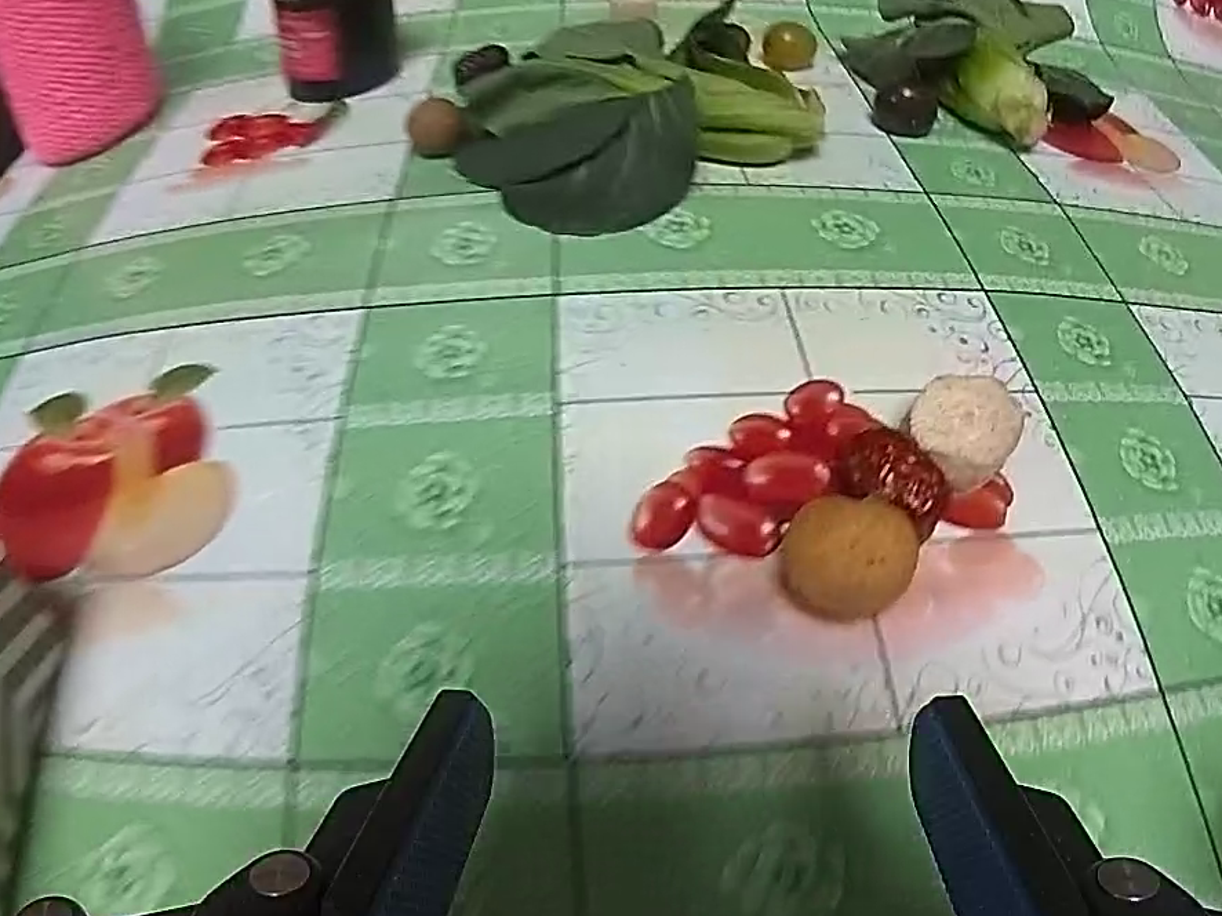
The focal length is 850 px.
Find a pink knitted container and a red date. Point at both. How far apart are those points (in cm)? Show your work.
Pink knitted container: at (69, 24), depth ≈ 25.2 cm
Red date: at (890, 465), depth ≈ 19.5 cm
Offset in the image plane ≈ 38.3 cm
Depth offset = 25.2 - 19.5 = 5.7 cm
Distance = √(offset in the image plane² + depth offset²) = √(38.3² + 5.7²) = 38.7 cm
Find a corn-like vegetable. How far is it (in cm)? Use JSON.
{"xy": [1000, 86], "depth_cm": 31.6}
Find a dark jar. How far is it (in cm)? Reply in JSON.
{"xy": [338, 24], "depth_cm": 30.2}
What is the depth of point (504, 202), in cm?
27.3
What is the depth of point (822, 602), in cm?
17.7
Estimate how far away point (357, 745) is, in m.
0.160
